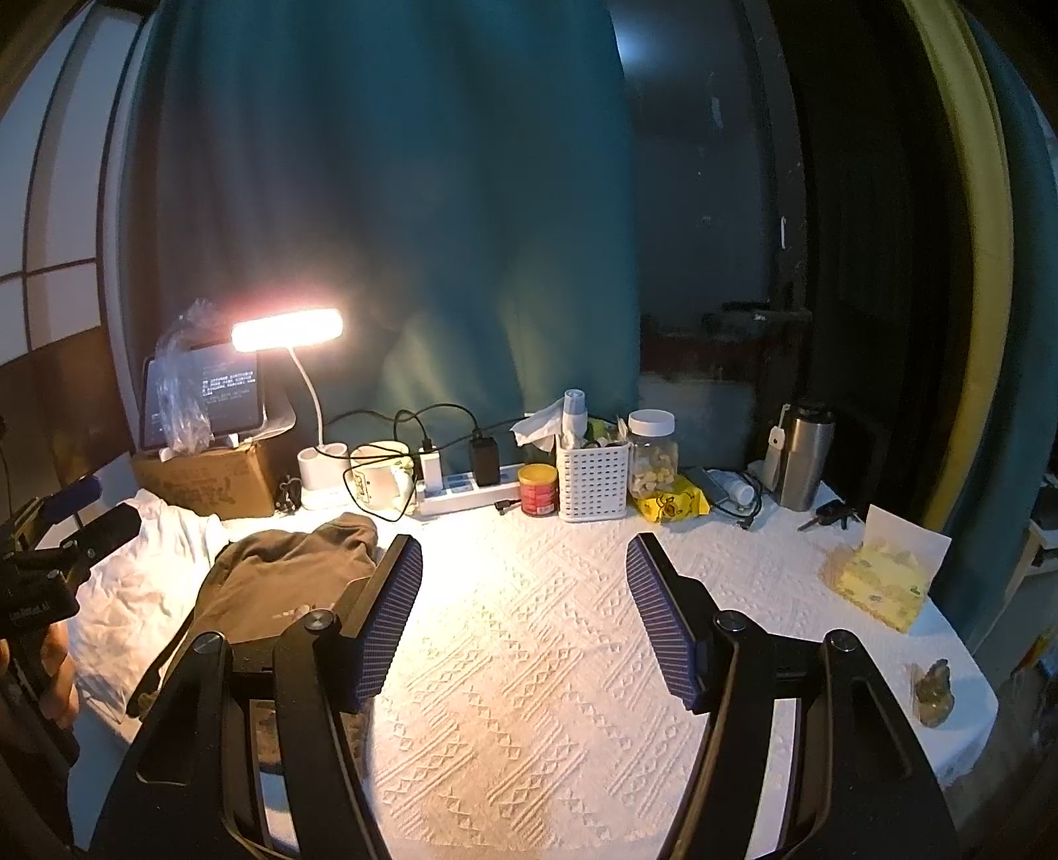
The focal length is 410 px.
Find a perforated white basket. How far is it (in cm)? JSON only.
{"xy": [593, 475], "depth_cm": 54.5}
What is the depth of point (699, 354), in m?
0.68
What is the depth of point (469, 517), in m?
0.59
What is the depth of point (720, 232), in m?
0.57
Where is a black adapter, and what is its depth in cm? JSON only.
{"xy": [483, 446], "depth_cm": 60.8}
